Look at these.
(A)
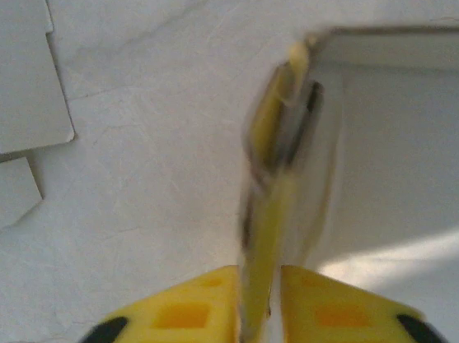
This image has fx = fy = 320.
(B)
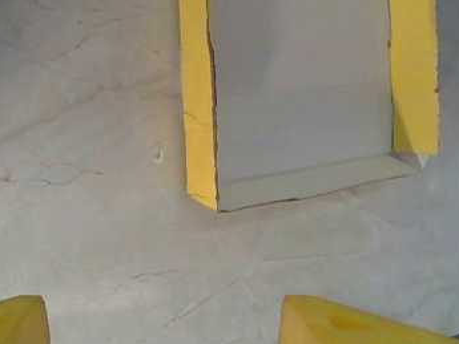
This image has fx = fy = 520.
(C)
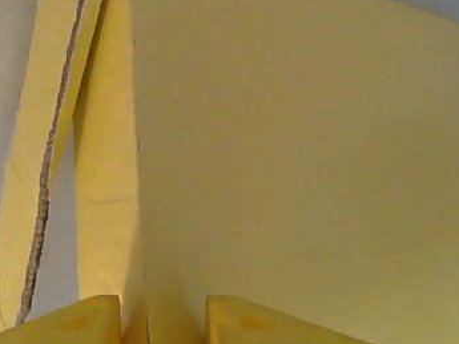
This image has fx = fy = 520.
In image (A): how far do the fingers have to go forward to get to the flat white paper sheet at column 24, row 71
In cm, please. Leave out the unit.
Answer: 5.0
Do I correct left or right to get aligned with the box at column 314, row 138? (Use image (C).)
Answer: right
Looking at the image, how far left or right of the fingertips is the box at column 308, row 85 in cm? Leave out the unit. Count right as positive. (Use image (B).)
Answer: 10.3
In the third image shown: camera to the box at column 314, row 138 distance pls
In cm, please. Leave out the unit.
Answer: 12.2
